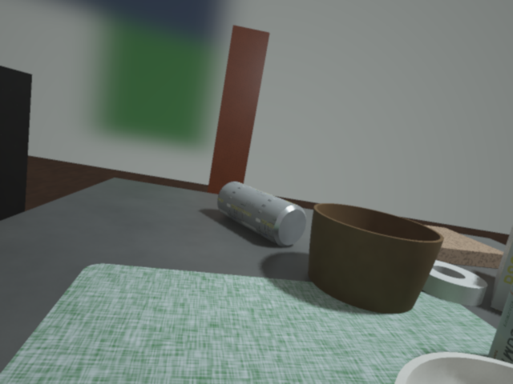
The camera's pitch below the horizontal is 10 deg.
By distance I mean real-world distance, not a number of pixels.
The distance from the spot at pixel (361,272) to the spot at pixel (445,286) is 11.9 cm.
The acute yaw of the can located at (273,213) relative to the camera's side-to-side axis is 52 deg.
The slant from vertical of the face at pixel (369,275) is 7 deg.
